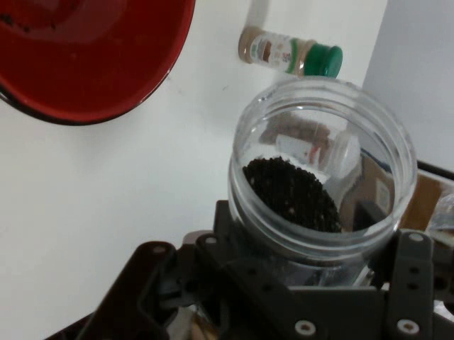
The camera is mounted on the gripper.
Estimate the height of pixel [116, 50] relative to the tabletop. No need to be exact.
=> Approx. 1 inch
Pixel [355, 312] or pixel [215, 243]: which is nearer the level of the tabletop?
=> Pixel [215, 243]
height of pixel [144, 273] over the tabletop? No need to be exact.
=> Approx. 7 inches
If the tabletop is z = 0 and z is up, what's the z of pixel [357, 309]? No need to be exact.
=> Approx. 9 inches
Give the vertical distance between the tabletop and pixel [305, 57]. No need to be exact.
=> Approx. 3 inches
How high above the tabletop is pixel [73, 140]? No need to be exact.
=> Approx. 0 inches
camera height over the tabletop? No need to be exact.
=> Approx. 10 inches
